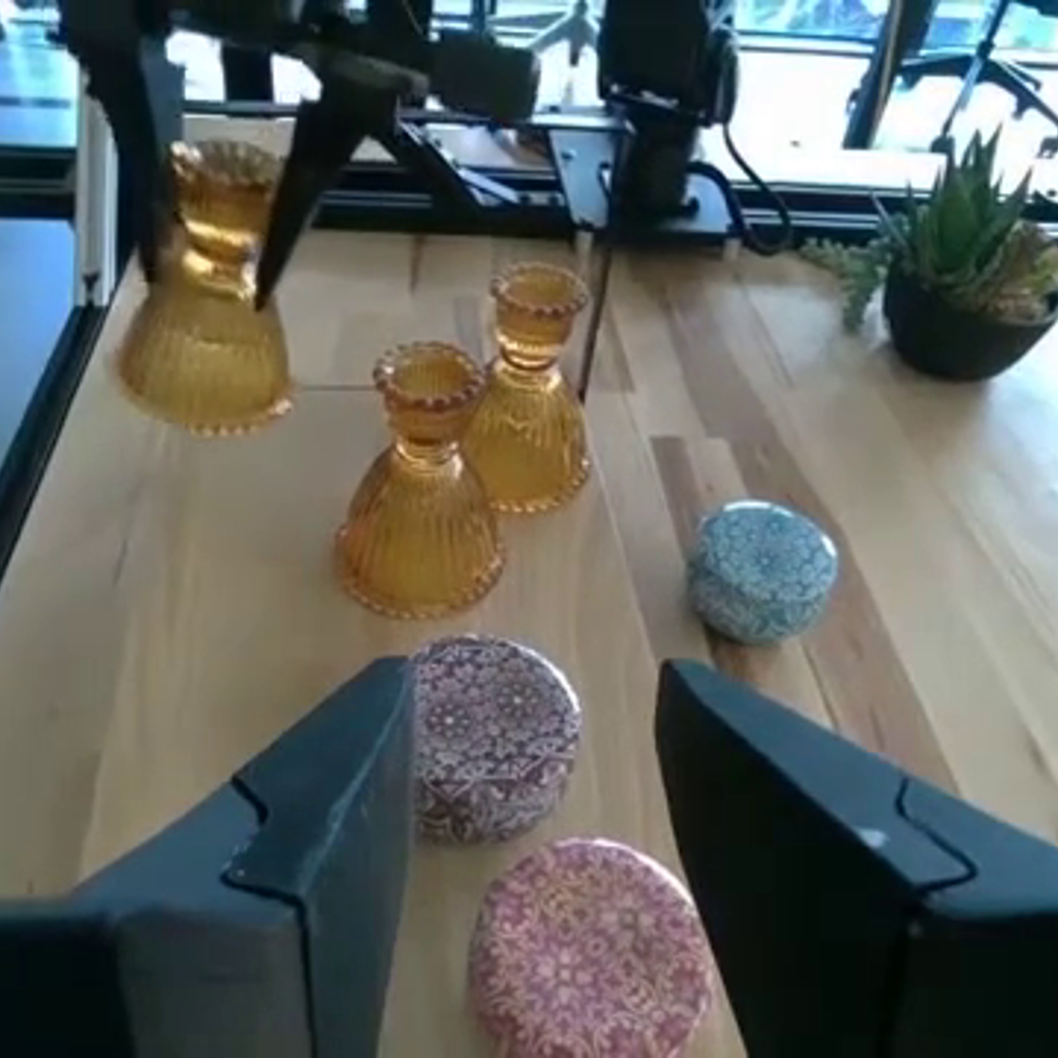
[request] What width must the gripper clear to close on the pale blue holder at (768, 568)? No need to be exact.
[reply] 6 cm
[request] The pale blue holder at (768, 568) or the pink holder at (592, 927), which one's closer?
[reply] The pink holder
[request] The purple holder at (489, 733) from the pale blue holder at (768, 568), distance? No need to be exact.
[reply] 18 cm
